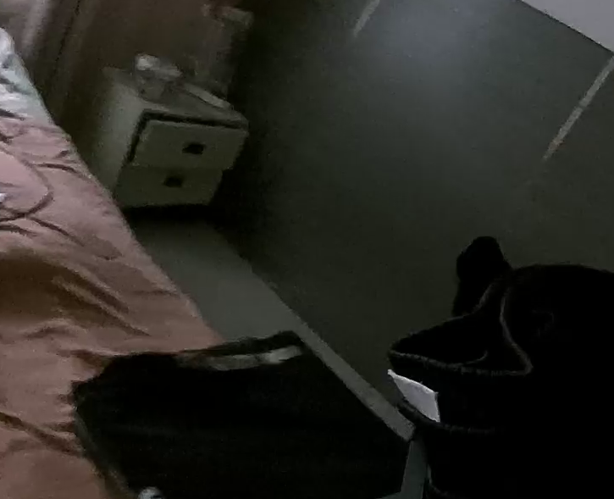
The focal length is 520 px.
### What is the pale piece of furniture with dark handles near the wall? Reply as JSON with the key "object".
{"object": "nightstand"}

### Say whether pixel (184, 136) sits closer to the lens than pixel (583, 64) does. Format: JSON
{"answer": false}

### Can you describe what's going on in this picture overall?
This is a dim, tilted view of a bedroom, with a bed under a brownish-pink cover on the left and a pale two-drawer nightstand beyond it against a dark wall. Dark fabric items fill much of the foreground, and one on the right has a small white patch or tag.

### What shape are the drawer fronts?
Rectangular

